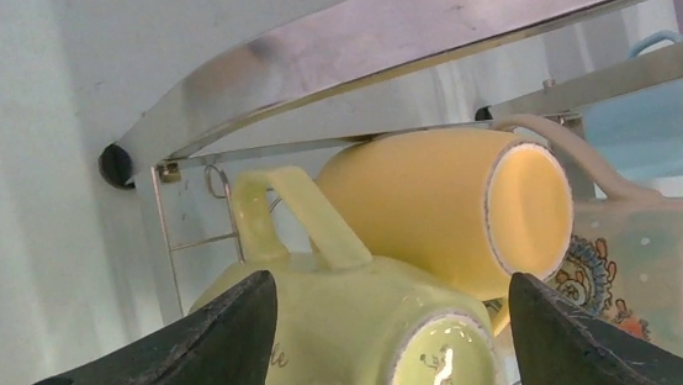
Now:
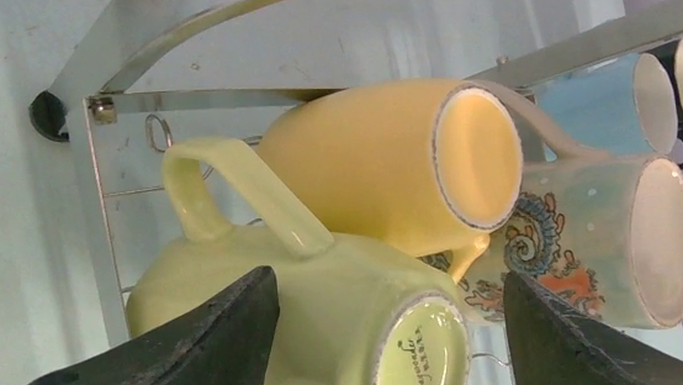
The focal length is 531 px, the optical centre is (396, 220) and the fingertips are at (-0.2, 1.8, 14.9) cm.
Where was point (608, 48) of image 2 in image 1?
[662, 75]
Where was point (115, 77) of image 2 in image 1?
[181, 149]
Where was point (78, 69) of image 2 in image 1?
[146, 134]
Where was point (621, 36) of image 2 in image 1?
[677, 63]
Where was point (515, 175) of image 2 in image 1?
[567, 228]
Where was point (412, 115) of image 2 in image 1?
[464, 164]
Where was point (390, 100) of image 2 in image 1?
[442, 149]
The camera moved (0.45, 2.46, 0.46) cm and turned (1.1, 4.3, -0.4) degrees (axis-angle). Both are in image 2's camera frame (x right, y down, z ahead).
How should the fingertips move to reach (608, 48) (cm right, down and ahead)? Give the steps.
Match in image 1: (662, 75)
Lens distortion: small
Corrected for the turn = (662, 75) rotated by (-1.1, -4.3, 0.4) degrees = (614, 92)
Shift in y = 92 − 48 = 44 px
Pixels from centre = 92 − 220 = -128 px
Depth = (focal length × move down − pixels from centre × move ahead) ÷ shift = (531 × 2.46 − (-128) × 0.46) ÷ 44 = (1306.26 − (-58.88)) ÷ 44 = 1365.14 ÷ 44 = 31.0 cm
Right of the camera = (x − centre x) × depth ÷ focal length = (608 − 396) × 31.0 ÷ 531 = 12.4 cm
Down from the camera = (y − centre y) × depth ÷ focal length = (48 − 220) × 31.0 ÷ 531 = -10.0 cm
Offset = (right, down, depth) − fingertips = (12.4, -10.0, 31.0) − (-0.2, 1.8, 14.9) = (12.6, -11.8, 16.1) cm
Between the fingers? no
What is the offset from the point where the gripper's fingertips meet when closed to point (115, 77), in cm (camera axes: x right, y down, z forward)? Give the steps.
Match in image 1: (181, 149)
Lens distortion: small
Corrected for the turn = (181, 149) rotated by (-1.1, -4.3, 0.4) degrees = (134, 155)
Shift in y = 155 − 77 = 78 px
Pixels from centre = 155 − 220 = -65 px
Depth = (focal length × move down − pixels from centre × move ahead) ÷ shift = (531 × 2.46 − (-65) × 0.46) ÷ 78 = (1306.26 − (-29.9)) ÷ 78 = 1336.16 ÷ 78 = 17.1 cm
Right of the camera = (x − centre x) × depth ÷ focal length = (115 − 396) × 17.1 ÷ 531 = -9.0 cm
Down from the camera = (y − centre y) × depth ÷ focal length = (77 − 220) × 17.1 ÷ 531 = -4.6 cm
Offset = (right, down, depth) − fingertips = (-9.0, -4.6, 17.1) − (-0.2, 1.8, 14.9) = (-8.8, -6.4, 2.2) cm
Between the fingers? no
